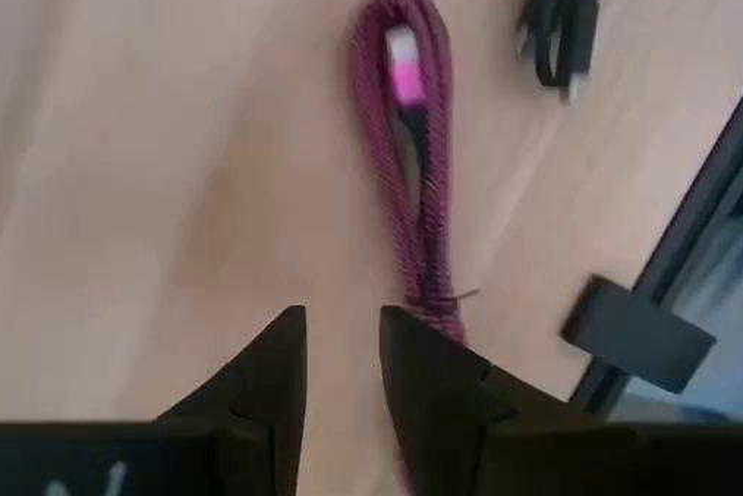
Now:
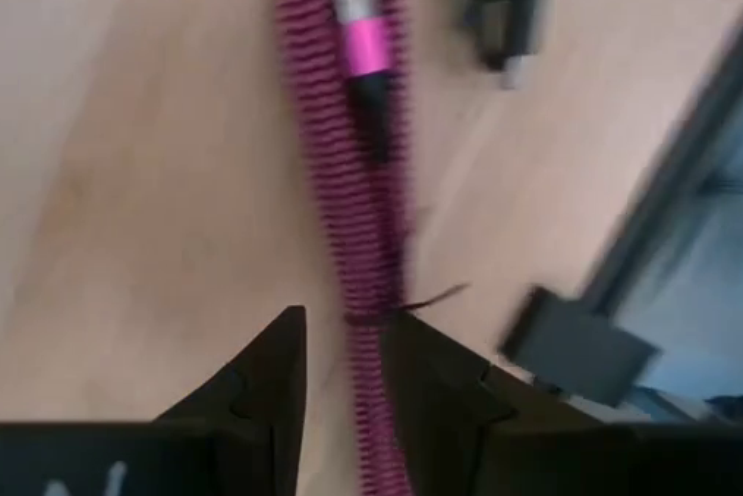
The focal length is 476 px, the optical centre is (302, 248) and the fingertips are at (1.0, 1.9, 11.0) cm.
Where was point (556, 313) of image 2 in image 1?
[610, 301]
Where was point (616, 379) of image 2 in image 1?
[675, 363]
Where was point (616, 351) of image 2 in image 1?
[673, 337]
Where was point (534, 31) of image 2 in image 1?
[587, 55]
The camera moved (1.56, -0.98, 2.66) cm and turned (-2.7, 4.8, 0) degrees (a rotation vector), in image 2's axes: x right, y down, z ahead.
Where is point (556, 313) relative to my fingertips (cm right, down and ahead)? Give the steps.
In image 1: (610, 301)
Lens distortion: small
Corrected for the turn = (610, 301) rotated by (2.7, -4.8, 0) degrees = (555, 276)
Shift in y = 276 - 313 = -37 px
Pixels from centre = 276 - 248 = 28 px
Depth = (focal length * move down - pixels from centre * move ahead) / shift = (476 * (-0.98) - 28 * 2.66) / (-37) = (-466.48 - 74.48) / (-37) = -540.96 / (-37) = 14.6 cm
Right of the camera = (x - centre x) * depth / focal length = (556 - 302) * 14.6 / 476 = 7.8 cm
Down from the camera = (y - centre y) * depth / focal length = (313 - 248) * 14.6 / 476 = 2.0 cm
Offset = (right, down, depth) - fingertips = (7.8, 2.0, 14.6) - (1.0, 1.9, 11.0) = (6.8, 0.1, 3.6) cm
Would closing now pinch that exact spot? no
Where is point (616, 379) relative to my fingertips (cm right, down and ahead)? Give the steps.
In image 1: (675, 363)
Lens distortion: small
Corrected for the turn = (675, 363) rotated by (2.7, -4.8, 0) degrees = (611, 334)
Shift in y = 334 - 379 = -45 px
Pixels from centre = 334 - 248 = 86 px
Depth = (focal length * move down - pixels from centre * move ahead) / shift = (476 * (-0.98) - 86 * 2.66) / (-45) = (-466.48 - 228.76) / (-45) = -695.24 / (-45) = 15.4 cm
Right of the camera ~ 10.3 cm
Down from the camera ~ 4.3 cm
Offset = (right, down, depth) - fingertips = (10.3, 4.3, 15.4) - (1.0, 1.9, 11.0) = (9.3, 2.4, 4.4) cm
Would closing now pinch that exact spot? no
